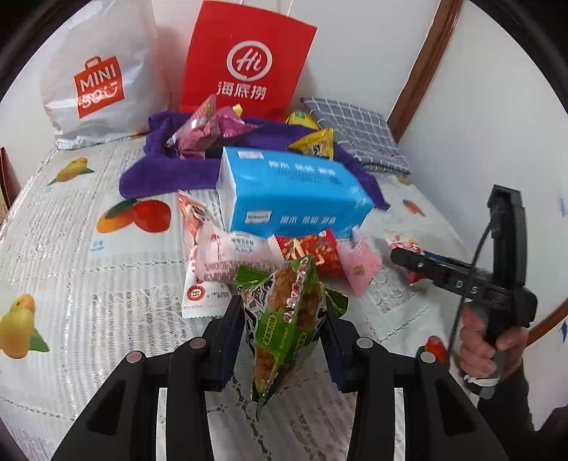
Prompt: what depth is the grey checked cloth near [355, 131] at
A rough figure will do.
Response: 0.51 m

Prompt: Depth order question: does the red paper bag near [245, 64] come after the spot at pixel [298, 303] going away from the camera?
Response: Yep

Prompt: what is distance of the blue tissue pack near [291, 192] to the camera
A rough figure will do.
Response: 0.18 m

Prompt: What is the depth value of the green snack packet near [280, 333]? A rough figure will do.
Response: 0.08 m

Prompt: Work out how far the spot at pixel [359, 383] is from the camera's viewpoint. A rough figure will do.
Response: 0.06 m

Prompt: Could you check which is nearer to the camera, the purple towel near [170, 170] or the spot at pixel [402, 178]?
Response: The purple towel near [170, 170]

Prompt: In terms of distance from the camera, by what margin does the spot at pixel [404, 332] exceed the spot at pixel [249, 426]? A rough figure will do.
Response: 0.08 m

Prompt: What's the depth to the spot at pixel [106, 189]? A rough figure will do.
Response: 0.19 m

